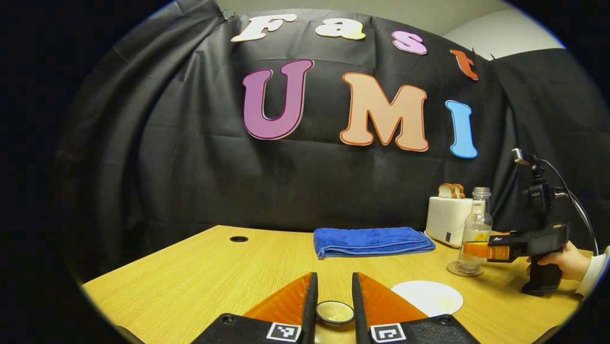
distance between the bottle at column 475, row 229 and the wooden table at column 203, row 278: 49.1 cm.
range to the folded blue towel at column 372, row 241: 47.3 cm.
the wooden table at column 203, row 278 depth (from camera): 24.9 cm.
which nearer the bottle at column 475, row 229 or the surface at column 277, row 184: The bottle at column 475, row 229.
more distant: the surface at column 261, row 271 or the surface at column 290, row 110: The surface at column 290, row 110.
